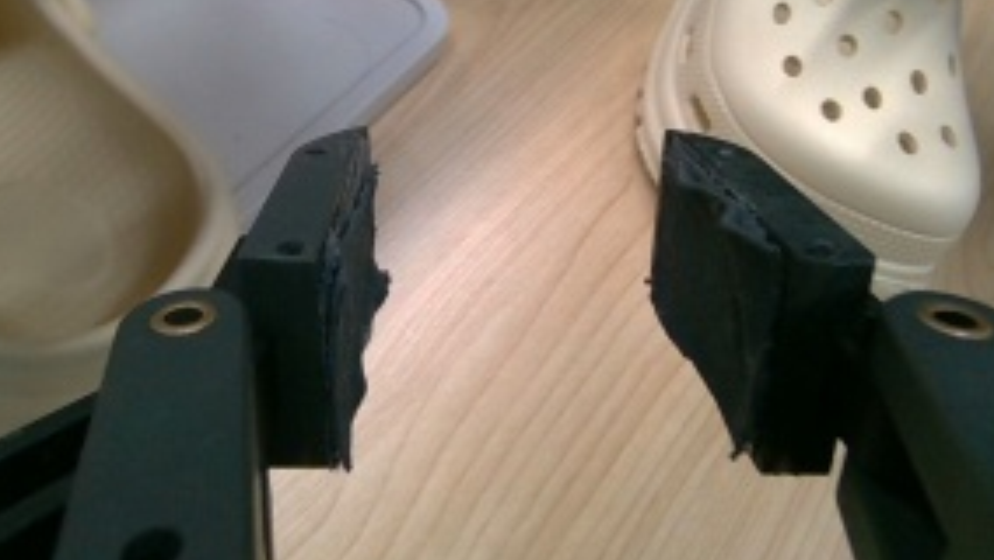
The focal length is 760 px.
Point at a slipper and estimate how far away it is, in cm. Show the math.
Location: (803, 68)
Endpoints: (677, 1), (963, 96)
Size in pixels = sqrt((963 - 677)^2 + (96 - 1)^2) = 301 px
Physical size: about 11.0 cm
Depth = focal length * physical size / size in pixels = 760 * 11.0 / 301 = 27.8 cm
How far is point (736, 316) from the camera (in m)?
0.08
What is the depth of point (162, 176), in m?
0.19
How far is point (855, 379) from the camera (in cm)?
7.5
